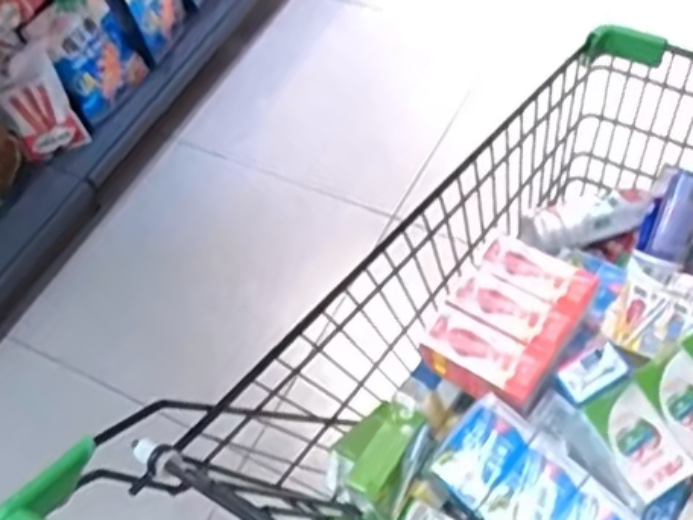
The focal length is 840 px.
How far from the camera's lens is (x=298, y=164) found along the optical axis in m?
2.07

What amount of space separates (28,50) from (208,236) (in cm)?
53.0

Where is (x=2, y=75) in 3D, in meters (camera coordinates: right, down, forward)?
(-0.696, -0.373, 1.702)

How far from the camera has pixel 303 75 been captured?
2069 millimetres

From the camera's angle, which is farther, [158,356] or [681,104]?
[158,356]

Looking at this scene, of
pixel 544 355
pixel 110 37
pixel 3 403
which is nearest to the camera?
pixel 544 355

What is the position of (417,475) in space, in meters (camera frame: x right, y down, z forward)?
(0.077, 0.233, 0.917)

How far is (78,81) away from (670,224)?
4.324 feet

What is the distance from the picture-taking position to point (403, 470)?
2.950 feet

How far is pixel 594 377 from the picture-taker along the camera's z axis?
2.753ft

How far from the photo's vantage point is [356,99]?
6.777 feet

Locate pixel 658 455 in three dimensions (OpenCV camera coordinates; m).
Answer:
(0.302, 0.189, 0.818)

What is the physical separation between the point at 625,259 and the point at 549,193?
0.14m

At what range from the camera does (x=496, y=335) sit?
91.4 centimetres

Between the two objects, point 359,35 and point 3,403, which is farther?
point 359,35

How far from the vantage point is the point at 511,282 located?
3.083 feet

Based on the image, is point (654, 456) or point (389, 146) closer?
point (654, 456)

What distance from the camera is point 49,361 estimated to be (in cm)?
173.2

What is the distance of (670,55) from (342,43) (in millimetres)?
1135

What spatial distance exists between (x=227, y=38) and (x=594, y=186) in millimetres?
1270

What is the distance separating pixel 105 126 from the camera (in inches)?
75.87

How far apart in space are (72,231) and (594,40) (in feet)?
4.08

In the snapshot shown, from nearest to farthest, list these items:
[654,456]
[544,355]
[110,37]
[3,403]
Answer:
[654,456] → [544,355] → [3,403] → [110,37]
